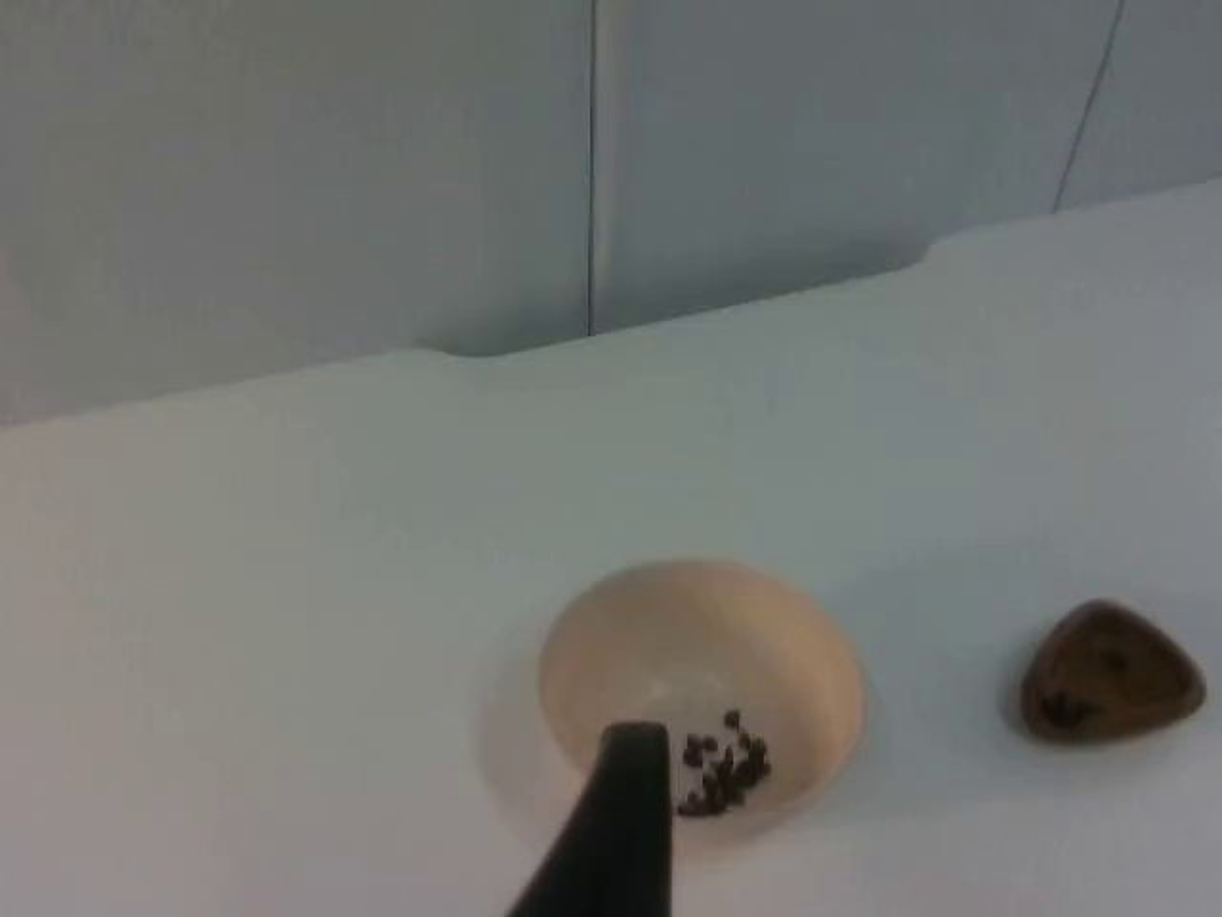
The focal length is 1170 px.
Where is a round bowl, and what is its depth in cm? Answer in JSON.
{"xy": [676, 644], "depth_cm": 57.5}
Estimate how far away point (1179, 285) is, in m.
0.872
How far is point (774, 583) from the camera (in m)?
0.548
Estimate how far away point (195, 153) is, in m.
0.635
